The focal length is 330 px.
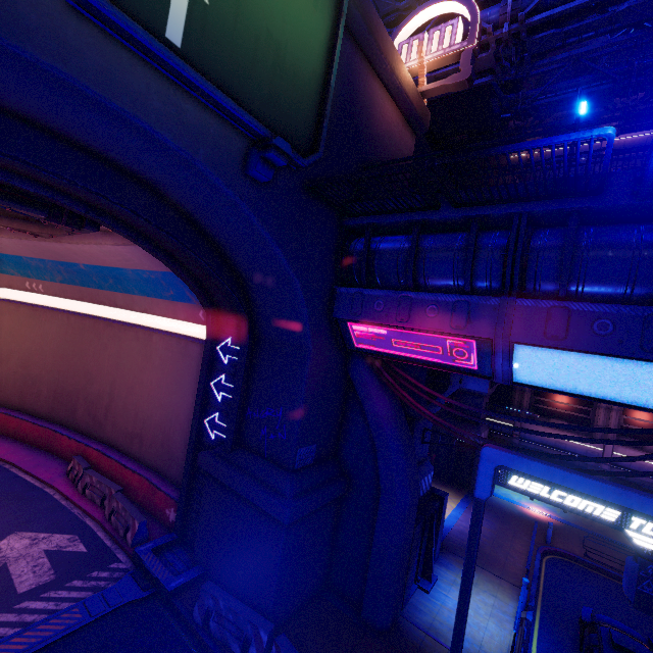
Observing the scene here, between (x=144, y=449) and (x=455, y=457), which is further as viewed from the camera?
(x=455, y=457)

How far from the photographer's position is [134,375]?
16375mm

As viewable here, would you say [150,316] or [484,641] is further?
[150,316]

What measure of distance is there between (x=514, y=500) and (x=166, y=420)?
71.1 feet

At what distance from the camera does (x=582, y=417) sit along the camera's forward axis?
22.8 metres

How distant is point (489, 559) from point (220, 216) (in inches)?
697

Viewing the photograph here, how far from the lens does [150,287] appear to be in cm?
1485

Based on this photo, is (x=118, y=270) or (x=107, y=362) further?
(x=107, y=362)

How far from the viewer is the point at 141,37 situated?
4.70 m

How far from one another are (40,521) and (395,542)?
13.5m

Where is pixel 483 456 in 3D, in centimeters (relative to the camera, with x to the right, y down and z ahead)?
(299, 248, 623)

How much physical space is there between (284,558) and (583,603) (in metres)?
12.8

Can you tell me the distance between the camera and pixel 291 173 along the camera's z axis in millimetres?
8414

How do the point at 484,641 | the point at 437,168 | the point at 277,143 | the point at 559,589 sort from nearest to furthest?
the point at 277,143, the point at 484,641, the point at 559,589, the point at 437,168

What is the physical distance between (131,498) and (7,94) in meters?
15.4

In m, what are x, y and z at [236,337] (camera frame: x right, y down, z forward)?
(-3.34, 0.40, 12.06)

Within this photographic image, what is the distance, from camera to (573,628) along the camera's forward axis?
11758mm

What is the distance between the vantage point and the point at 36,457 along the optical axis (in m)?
17.0

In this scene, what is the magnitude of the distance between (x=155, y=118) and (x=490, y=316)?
7896 millimetres

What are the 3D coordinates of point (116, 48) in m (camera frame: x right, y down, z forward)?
(-3.30, -4.38, 5.14)

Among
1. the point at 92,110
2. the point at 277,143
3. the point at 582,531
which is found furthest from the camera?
the point at 582,531

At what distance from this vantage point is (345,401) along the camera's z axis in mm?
11914

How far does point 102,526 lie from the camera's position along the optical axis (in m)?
12.9
